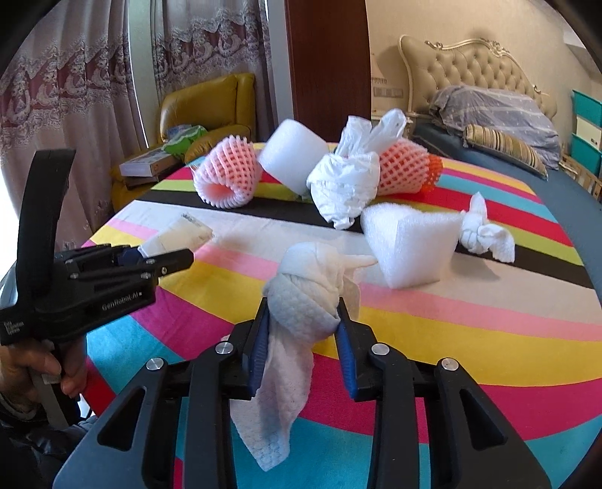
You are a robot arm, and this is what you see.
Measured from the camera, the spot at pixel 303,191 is 256 millimetres away.
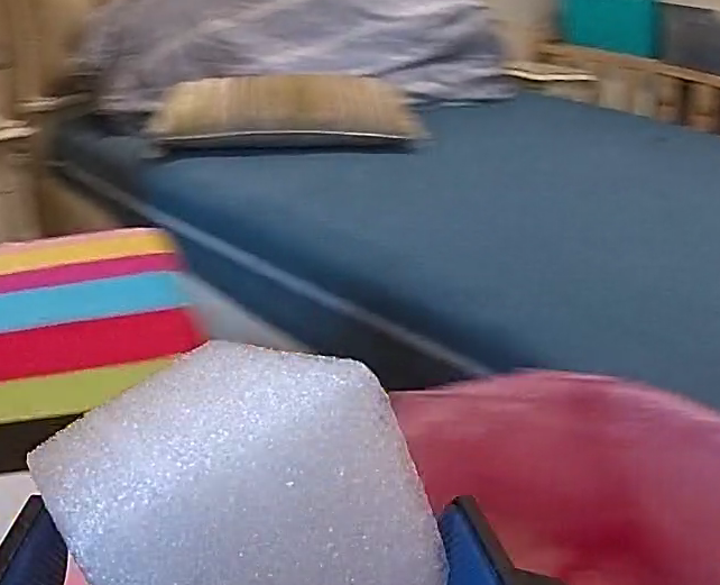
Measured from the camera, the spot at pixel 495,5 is 3054 millimetres away.
